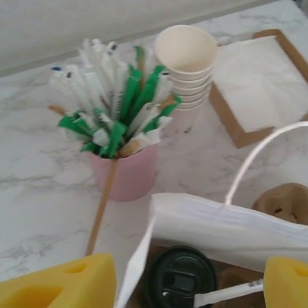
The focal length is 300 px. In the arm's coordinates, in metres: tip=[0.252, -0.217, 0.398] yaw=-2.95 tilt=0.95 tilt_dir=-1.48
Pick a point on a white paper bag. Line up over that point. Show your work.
White paper bag: at (250, 237)
Spot straight below the gripper: (157, 301)
Offset right in the image ≈ 0.083 m
Offset up in the image ≈ 0.057 m
Image right, in the arm's axes = (cos(yaw), sin(yaw)) = (cos(-2.95), sin(-2.95)) = (-0.982, -0.190)
Image up, in the arm's axes = (-sin(yaw), cos(yaw)) = (0.190, -0.982)
Move = offset right × image right + offset up × image up = 0.083 × (-0.982, -0.190) + 0.057 × (0.190, -0.982) = (-0.071, -0.072) m
Goal = tip + move = (0.252, -0.217) + (-0.071, -0.072) = (0.181, -0.289) m
Length of the move = √((-0.071)² + (-0.072)²) = 0.101 m
Already lined up (within 0.02 m)? 0.101 ≥ 0.02, so no
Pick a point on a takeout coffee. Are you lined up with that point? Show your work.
Takeout coffee: at (178, 282)
Spot straight below the gripper: (157, 301)
Offset right in the image ≈ 0.022 m
Offset up in the image ≈ 0.020 m
Image right, in the arm's axes = (cos(yaw), sin(yaw)) = (cos(-2.95), sin(-2.95)) = (-0.982, -0.190)
Image up, in the arm's axes = (-sin(yaw), cos(yaw)) = (0.190, -0.982)
Move = offset right × image right + offset up × image up = 0.022 × (-0.982, -0.190) + 0.020 × (0.190, -0.982) = (-0.018, -0.024) m
Goal = tip + move = (0.252, -0.217) + (-0.018, -0.024) = (0.234, -0.241) m
Length of the move = √((-0.018)² + (-0.024)²) = 0.030 m
Lined up (within 0.02 m)? 0.030 ≥ 0.02, so no
